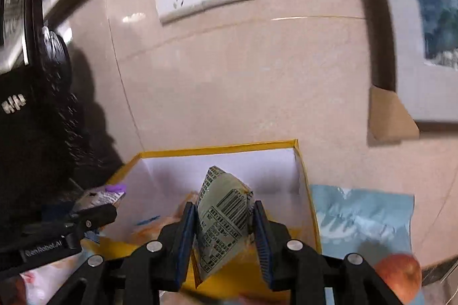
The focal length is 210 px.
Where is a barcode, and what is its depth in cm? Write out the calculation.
Position in the image: (233, 206)
Endpoints: (225, 195), (247, 217)
Size in pixels = √((247 - 225)² + (217 - 195)²) = 31 px
Real size ≈ 1.8 cm
Depth = focal length · real size / size in pixels = 210 · 1.8 / 31 = 12.2 cm
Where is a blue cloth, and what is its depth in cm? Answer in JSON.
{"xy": [361, 214], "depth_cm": 27.9}
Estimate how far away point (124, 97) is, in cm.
39.5
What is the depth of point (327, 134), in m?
0.33
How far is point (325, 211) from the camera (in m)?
0.32
